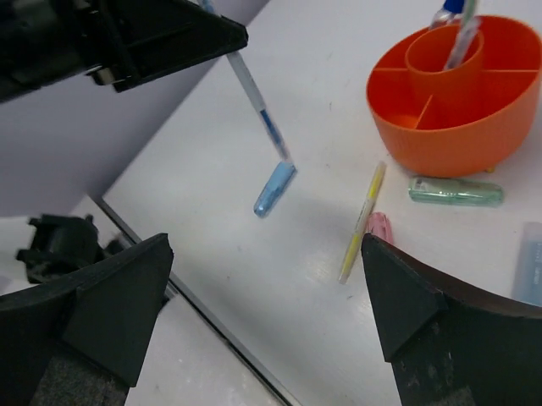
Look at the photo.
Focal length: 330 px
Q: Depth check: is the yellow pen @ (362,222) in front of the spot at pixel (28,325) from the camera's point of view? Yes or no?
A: No.
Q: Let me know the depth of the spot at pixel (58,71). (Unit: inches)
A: Estimated at 8.4 inches.
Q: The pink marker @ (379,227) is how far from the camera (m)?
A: I'd say 0.350 metres.
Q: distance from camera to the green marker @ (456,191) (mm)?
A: Maybe 330 millimetres.
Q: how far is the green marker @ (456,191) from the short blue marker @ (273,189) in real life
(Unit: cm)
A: Approximately 21.7 centimetres.
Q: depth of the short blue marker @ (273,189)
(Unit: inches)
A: Around 17.6 inches.
